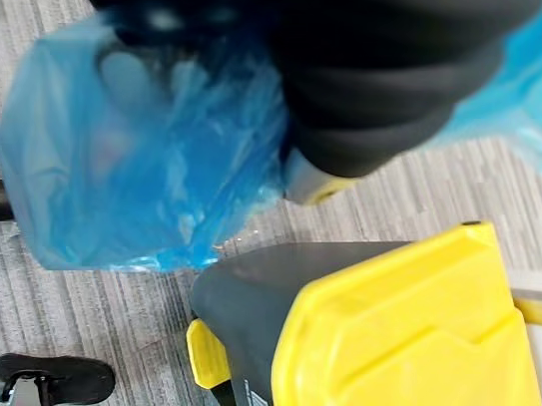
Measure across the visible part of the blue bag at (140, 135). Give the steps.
True span ≈ 5.9 cm
Opposite edges: (139, 268), (142, 47)
Span in pixels = sqrt((142 - 139)^2 + (268 - 47)^2) = 221 px
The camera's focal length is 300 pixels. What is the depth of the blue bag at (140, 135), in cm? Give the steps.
Distance from the camera = focal length * true span / span in pixels = 300 * 5.9 / 221 = 8.0 cm
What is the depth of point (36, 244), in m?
0.080
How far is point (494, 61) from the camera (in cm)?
5.1
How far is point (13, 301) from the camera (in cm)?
48.6
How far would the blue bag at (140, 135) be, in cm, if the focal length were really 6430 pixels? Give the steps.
Distance from the camera = focal length * true span / span in pixels = 6430 * 5.9 / 221 = 171.7 cm
